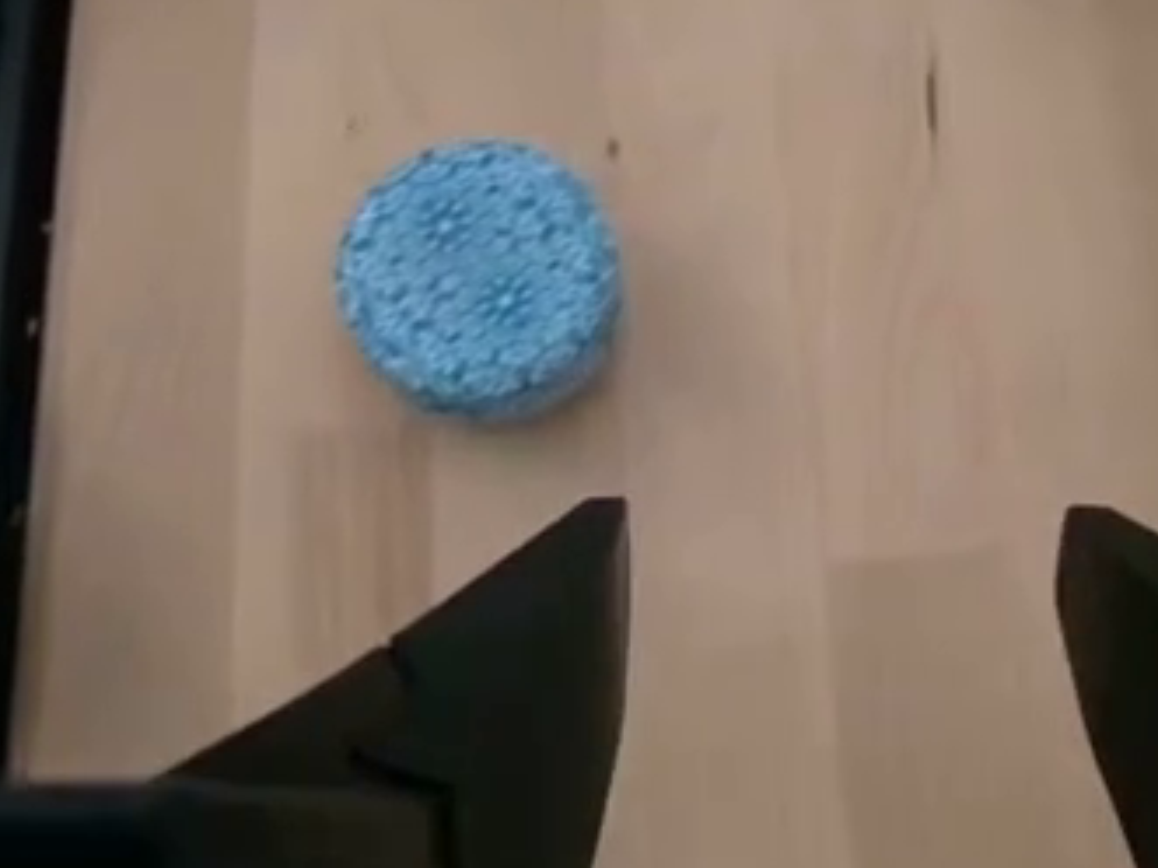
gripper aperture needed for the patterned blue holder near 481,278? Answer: 5.9 centimetres
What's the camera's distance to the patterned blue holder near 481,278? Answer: 24.9 centimetres
